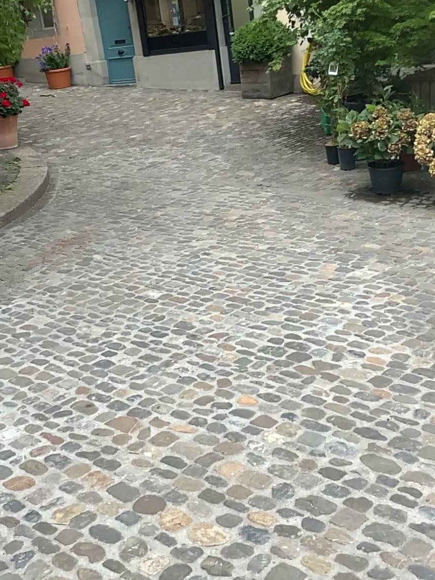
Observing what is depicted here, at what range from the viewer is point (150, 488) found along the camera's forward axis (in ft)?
9.28

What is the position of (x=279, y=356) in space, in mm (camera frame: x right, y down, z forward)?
(292, 314, 3791)

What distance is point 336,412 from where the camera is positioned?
3.24 meters

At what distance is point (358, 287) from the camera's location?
4.51 m

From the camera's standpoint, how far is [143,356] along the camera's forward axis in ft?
12.9

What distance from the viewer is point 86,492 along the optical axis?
284 cm

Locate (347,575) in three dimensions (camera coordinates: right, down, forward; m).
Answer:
(0.37, 0.82, 2.31)

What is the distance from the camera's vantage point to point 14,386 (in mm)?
3732

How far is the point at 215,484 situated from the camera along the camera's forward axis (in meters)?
2.82

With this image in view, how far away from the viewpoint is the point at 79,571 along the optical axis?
242cm

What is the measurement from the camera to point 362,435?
3.05m
